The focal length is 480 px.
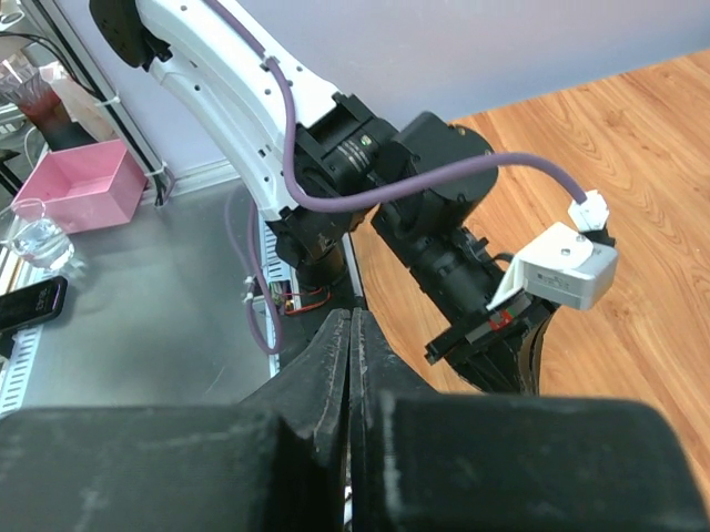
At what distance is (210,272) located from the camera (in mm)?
688

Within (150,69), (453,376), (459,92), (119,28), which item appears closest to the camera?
(119,28)

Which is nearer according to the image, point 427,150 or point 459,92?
point 427,150

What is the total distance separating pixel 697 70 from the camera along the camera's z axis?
0.75 metres

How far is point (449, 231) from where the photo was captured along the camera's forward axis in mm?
339

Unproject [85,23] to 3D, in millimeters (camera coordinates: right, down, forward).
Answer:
(-359, -324, 624)

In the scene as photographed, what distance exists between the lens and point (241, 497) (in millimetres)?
32

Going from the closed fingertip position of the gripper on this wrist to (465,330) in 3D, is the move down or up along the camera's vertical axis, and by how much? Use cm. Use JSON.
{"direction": "down", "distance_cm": 2.9}

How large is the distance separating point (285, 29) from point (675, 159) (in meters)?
0.58

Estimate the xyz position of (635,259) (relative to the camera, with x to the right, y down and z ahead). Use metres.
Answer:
(0.335, -0.007, 0.570)

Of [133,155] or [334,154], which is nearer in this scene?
[334,154]

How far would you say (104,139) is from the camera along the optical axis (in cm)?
89.0

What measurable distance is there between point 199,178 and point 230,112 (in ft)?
1.34

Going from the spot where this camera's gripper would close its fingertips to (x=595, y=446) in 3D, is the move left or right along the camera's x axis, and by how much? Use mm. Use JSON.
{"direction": "right", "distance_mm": 24}

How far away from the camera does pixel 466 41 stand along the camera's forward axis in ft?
2.46

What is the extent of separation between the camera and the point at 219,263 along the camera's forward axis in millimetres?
695

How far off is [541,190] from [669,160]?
0.18 m

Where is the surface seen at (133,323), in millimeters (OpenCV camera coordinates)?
(-308, 80, 658)

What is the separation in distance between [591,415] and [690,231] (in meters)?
0.67

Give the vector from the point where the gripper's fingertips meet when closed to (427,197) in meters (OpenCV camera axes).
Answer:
(0.052, -0.059, 0.145)

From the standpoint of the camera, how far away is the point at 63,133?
88.7cm

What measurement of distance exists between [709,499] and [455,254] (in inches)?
12.75

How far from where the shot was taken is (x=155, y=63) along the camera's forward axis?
0.44m

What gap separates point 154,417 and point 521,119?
819 millimetres

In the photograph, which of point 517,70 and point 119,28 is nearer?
point 119,28

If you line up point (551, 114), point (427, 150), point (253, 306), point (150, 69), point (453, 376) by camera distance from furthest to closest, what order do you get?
point (551, 114) → point (253, 306) → point (453, 376) → point (150, 69) → point (427, 150)

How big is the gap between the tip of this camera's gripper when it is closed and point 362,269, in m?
0.49
